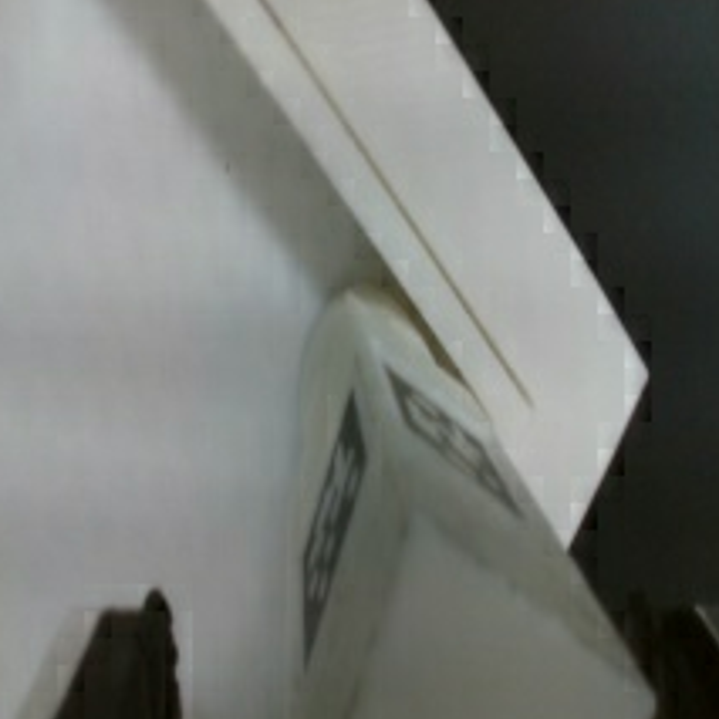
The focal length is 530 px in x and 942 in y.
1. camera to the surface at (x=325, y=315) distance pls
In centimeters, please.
13.3
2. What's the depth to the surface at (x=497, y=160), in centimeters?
11.3
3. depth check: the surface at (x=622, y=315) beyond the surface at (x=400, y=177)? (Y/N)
Y
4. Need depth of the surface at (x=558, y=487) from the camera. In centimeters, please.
12.6
